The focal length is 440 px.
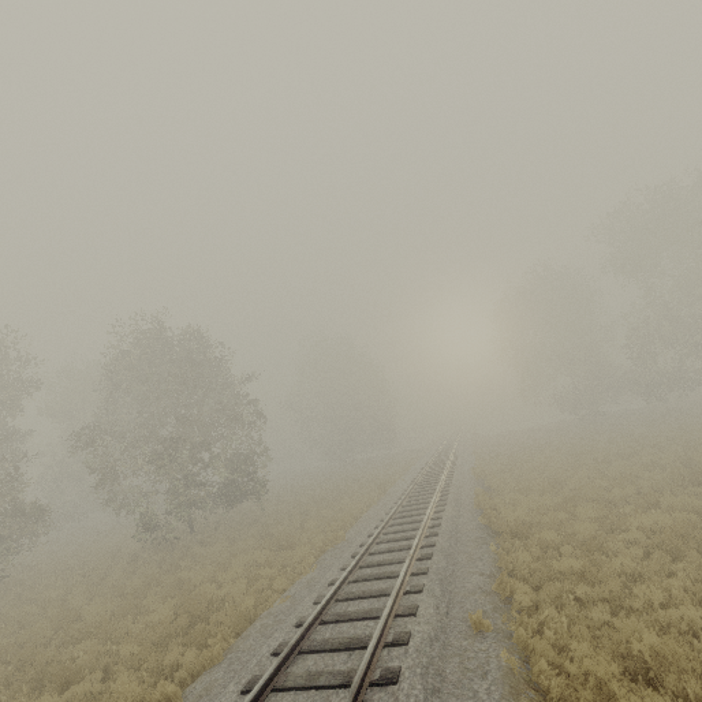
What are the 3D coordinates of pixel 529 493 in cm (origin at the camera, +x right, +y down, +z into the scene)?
(718, 579, 1803)

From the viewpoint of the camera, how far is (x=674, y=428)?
27.3 m

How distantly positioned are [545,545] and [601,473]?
10091 mm

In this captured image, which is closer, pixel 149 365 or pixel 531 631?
pixel 531 631

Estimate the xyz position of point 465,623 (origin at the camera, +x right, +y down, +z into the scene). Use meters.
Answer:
(2.04, 4.91, 8.03)

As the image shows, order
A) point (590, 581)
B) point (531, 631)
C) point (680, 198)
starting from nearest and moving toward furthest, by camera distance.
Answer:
point (531, 631)
point (590, 581)
point (680, 198)

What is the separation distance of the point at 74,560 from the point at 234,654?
22501mm

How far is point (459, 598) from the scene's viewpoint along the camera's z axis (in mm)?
9100

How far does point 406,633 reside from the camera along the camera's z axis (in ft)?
25.1

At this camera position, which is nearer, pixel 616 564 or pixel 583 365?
pixel 616 564

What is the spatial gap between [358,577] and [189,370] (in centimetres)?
1623

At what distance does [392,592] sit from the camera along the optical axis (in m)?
9.12

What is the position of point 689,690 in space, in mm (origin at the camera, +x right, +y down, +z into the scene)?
(4224, 4256, 5682)

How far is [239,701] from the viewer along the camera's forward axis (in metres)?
6.66

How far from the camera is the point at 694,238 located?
107 ft

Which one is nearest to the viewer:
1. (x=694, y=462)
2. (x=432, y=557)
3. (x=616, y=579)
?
(x=616, y=579)

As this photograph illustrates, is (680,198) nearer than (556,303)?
Yes
